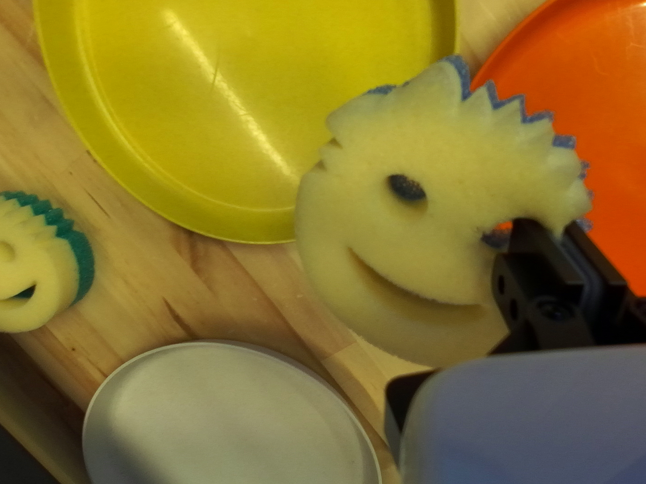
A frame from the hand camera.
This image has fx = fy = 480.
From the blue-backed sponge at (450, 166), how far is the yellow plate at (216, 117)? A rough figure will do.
The straight-line distance between the blue-backed sponge at (450, 166) and the yellow plate at (216, 117) is 219mm.

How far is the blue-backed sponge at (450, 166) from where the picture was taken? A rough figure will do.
The estimated depth of the blue-backed sponge at (450, 166) from the camera is 137mm.

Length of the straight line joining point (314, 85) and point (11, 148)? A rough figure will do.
Measured in 3D, the distance from point (314, 85) to point (11, 148) is 227mm.

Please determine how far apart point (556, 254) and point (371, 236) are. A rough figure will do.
Going straight from point (556, 254) to point (371, 236) covers 58mm.

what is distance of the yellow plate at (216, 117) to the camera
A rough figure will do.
The distance between the lens and the yellow plate at (216, 117) is 318mm.

